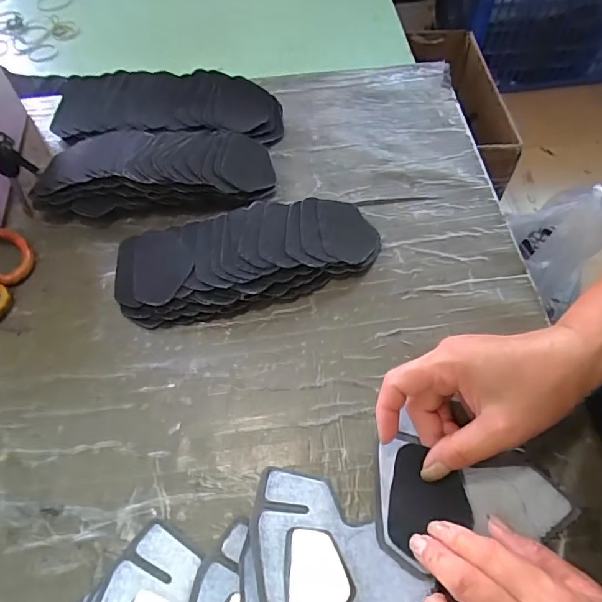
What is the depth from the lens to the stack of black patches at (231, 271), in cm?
40.3
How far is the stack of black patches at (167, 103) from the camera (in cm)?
48.5
